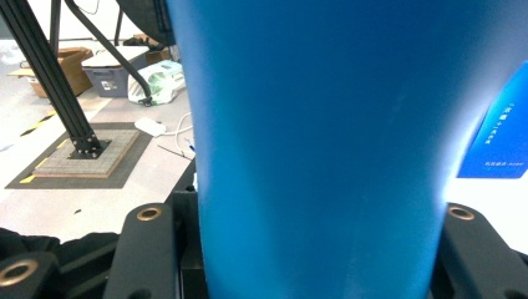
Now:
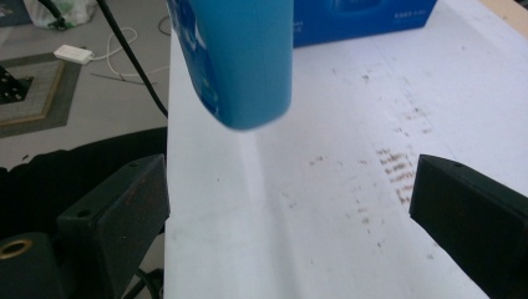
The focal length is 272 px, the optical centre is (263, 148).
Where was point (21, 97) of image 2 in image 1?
[96, 156]
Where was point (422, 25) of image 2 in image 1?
[519, 176]
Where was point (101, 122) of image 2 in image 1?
[153, 192]
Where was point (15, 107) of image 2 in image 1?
[88, 164]
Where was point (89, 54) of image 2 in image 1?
[162, 128]
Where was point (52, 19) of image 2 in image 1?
[143, 96]
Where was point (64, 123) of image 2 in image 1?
[120, 186]
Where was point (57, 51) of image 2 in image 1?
[138, 122]
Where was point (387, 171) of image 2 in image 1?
out of view
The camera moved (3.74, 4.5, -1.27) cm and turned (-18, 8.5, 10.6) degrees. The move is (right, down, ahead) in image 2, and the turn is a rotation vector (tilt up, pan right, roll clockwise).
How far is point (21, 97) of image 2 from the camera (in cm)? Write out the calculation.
Same point in image 1: (96, 156)
Lens distortion: small
Corrected for the turn = (96, 156) rotated by (18, -8.5, -10.6) degrees = (26, 105)
Disparity in y = 105 - 97 = 8 px, too small to triangulate
Depth by eye ≈ 139.1 cm
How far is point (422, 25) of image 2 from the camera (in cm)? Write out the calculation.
Same point in image 1: (519, 176)
Lens distortion: small
Corrected for the turn = (519, 176) rotated by (18, -8.5, -10.6) degrees = (453, 51)
Disparity in x = 453 - 422 = 31 px
Pixels from centre = 453 - 263 = 190 px
Depth = (focal length · move right - pixels from centre · move ahead) / disparity = (272 · 3.74 - 190 · (-1.27)) / 31 = (1017.28 - (-241.3)) / 31 = 1258.58 / 31 = 40.6 cm
